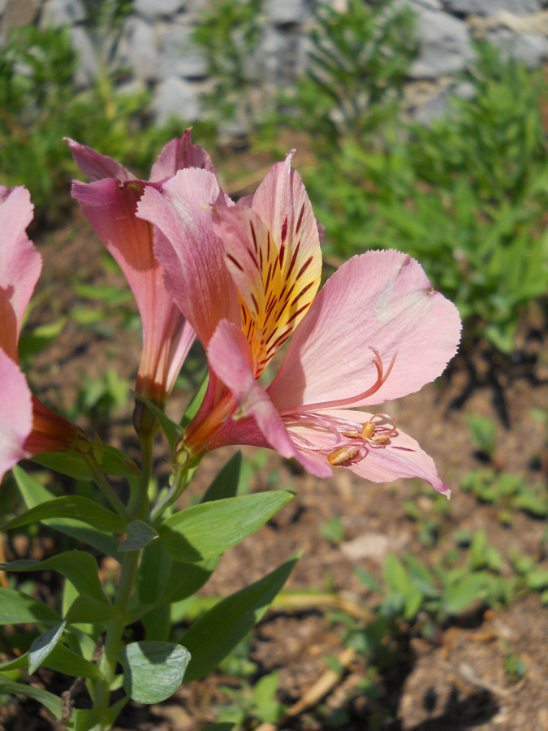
Find the distance between the pink alstroemeria flower @ <323, 330> and the pink petal @ <140, 278>.
Looks like 33 millimetres.

Along whichever side is longest, how long is the pink alstroemeria flower @ <323, 330>?
My estimate is 68 millimetres.

gripper aperture needed for the upper petal @ <364, 326>?
I'd put it at 23 millimetres.

what depth is the green stem @ <114, 637> at
About 160 millimetres.

